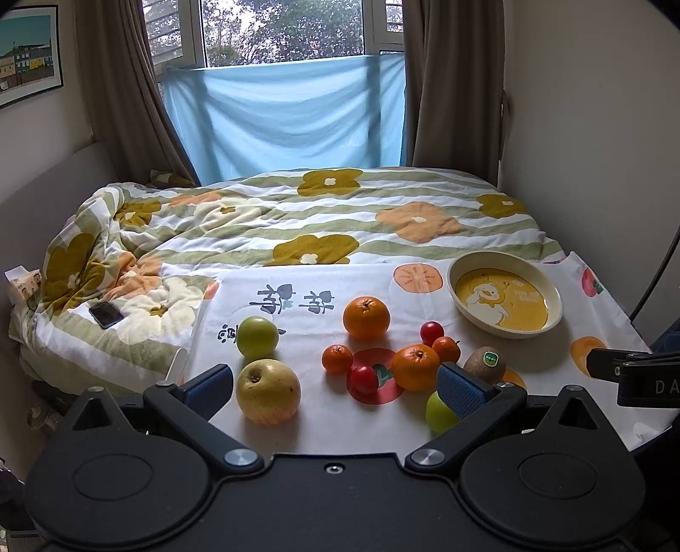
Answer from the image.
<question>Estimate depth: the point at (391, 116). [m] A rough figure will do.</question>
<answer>1.5</answer>
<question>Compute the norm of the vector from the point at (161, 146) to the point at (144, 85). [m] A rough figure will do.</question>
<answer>0.4</answer>
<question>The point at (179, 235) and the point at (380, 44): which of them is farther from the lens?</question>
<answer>point at (380, 44)</answer>
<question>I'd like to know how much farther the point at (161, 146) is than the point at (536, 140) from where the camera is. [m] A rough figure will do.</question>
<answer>0.4</answer>
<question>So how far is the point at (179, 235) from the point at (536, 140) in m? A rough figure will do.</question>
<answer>1.6</answer>
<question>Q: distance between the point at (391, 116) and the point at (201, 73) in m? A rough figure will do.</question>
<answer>1.1</answer>
